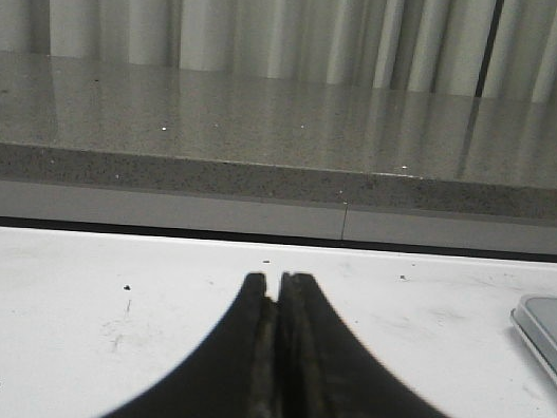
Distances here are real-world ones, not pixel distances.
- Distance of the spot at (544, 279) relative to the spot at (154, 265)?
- Just about 0.429 m.
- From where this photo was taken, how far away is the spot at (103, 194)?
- 0.576 m.
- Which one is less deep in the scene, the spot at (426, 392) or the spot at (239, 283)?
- That's the spot at (426, 392).
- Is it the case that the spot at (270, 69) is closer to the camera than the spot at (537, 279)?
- No
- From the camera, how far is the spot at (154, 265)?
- 0.532 m.
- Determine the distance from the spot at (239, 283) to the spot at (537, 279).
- Roughly 0.336 m in a straight line.
